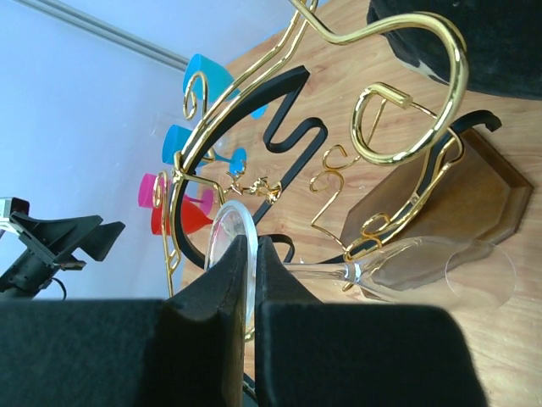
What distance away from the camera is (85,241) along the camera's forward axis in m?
0.534

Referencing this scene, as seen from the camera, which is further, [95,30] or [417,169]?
[95,30]

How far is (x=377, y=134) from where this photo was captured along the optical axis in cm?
46.2

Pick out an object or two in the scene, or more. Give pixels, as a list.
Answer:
- wine glass (420,270)

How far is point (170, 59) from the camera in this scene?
92.5 cm

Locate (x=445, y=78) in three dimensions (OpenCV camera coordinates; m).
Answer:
(0.153, -0.106, 0.281)

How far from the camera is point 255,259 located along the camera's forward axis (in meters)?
0.123

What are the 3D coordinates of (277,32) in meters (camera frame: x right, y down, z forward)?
(0.020, -0.378, 0.735)

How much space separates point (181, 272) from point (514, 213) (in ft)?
2.688

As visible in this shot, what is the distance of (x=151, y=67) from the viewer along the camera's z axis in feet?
3.000

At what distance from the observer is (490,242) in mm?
317

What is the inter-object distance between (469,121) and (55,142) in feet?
2.825

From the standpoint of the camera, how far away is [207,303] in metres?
0.075

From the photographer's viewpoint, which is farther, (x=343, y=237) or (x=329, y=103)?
(x=329, y=103)

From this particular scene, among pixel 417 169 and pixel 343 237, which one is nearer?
pixel 417 169

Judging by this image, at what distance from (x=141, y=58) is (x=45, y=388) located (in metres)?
1.016

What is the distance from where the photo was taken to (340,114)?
0.528 m

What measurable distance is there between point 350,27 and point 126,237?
738 millimetres
